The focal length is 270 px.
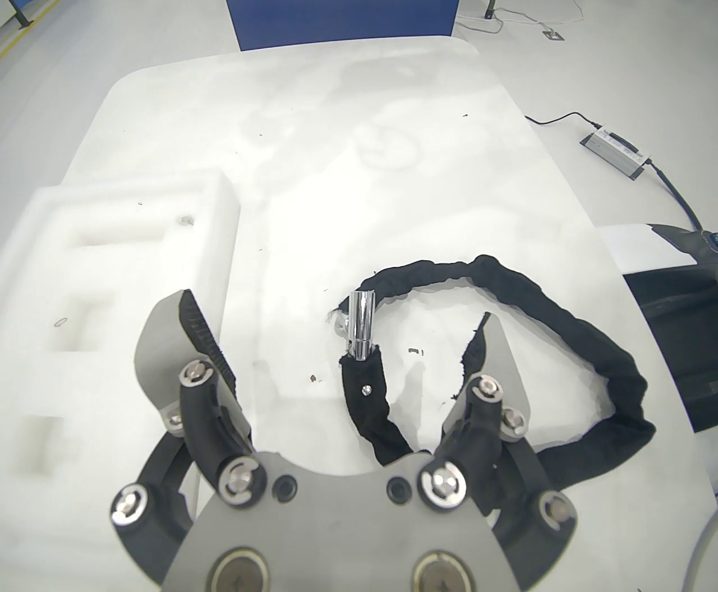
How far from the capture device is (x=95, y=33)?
1.798 m

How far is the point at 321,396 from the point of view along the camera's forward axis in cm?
20.0

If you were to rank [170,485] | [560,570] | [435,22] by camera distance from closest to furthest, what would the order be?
[170,485]
[560,570]
[435,22]

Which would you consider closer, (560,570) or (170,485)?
(170,485)

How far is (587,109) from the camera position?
4.257 feet

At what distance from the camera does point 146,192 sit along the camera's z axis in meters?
0.248

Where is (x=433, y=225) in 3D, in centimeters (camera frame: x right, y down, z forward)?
(8.9, -7.5, 26.3)

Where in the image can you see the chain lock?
[627, 386]

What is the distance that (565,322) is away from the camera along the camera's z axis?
7.57 inches

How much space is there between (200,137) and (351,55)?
272 mm

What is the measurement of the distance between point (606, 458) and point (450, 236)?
203 millimetres

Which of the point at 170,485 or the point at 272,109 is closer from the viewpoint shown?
the point at 170,485

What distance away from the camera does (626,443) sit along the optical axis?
0.157m

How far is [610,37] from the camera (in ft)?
5.341

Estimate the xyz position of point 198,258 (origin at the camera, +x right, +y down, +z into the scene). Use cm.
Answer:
(-11.4, -3.4, 20.9)

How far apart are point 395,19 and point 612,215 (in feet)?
3.857

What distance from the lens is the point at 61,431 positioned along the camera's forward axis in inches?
6.50

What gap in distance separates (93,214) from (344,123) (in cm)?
29.7

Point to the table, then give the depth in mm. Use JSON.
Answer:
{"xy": [336, 141], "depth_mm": 320}
